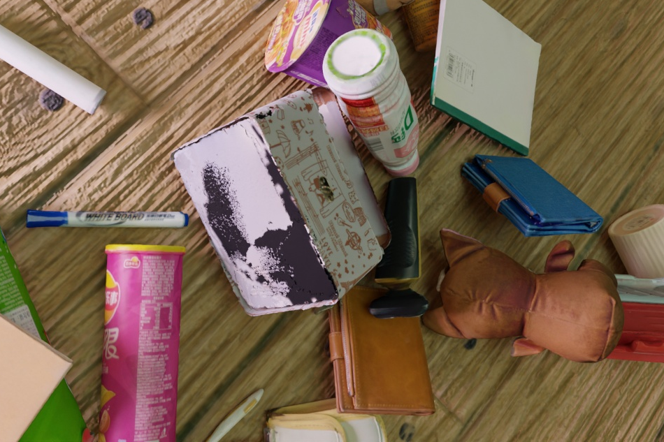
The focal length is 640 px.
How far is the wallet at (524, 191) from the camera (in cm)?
73.0
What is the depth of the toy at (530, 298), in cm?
69.7
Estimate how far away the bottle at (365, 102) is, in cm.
63.9
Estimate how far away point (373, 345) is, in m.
0.643
